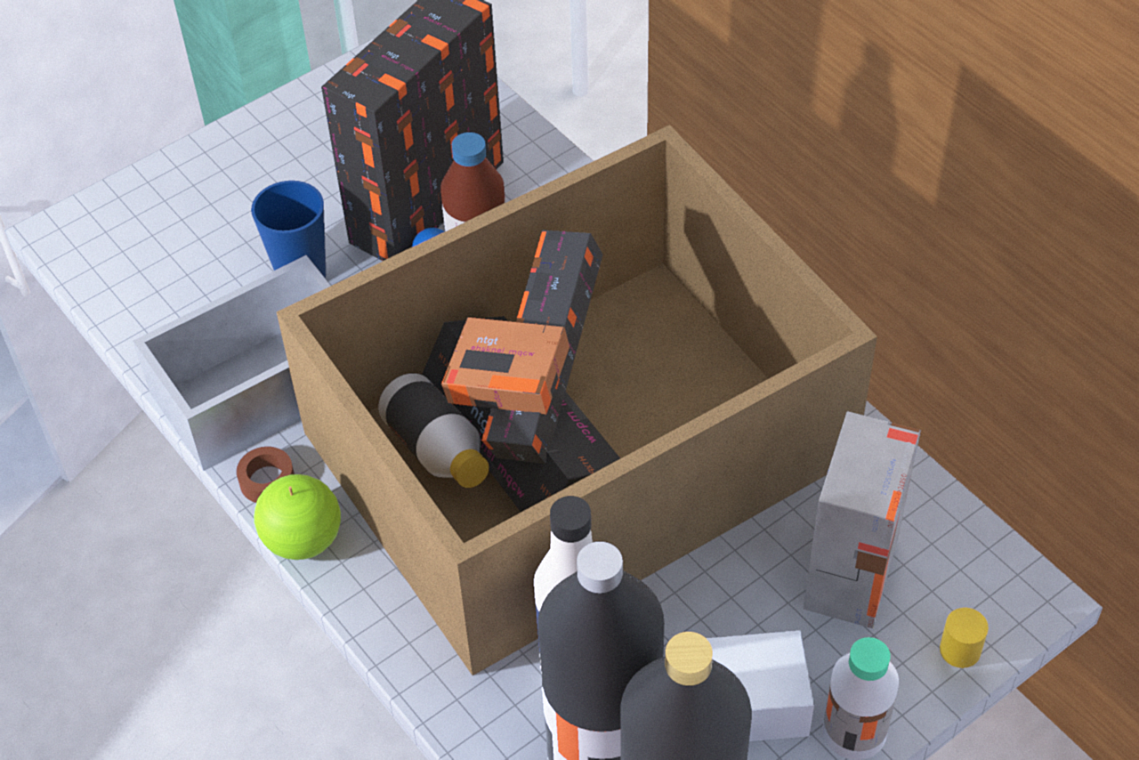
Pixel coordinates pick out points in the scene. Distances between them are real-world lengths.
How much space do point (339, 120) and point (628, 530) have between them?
47.7 centimetres

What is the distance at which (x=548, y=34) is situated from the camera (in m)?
3.258

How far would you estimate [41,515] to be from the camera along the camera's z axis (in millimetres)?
2643

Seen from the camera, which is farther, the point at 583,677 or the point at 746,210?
the point at 746,210

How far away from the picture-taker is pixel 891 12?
1912mm

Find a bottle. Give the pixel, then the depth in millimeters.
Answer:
(433,430), 1554 millimeters

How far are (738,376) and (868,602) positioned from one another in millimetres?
282

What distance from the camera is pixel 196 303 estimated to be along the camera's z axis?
5.821 feet

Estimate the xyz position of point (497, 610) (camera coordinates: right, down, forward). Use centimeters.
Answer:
(-5.7, 18.3, 146.3)

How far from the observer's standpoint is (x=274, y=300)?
170.9 centimetres

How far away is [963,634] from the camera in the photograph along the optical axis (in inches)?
58.35

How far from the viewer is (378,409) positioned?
1685 millimetres

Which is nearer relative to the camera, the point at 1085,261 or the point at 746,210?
the point at 746,210

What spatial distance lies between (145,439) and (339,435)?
1.258 meters

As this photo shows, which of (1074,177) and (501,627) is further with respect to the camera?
(1074,177)

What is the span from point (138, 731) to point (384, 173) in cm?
106.0

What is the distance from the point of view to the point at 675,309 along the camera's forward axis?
5.744ft

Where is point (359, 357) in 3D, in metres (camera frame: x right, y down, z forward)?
(-0.186, -0.020, 1.622)
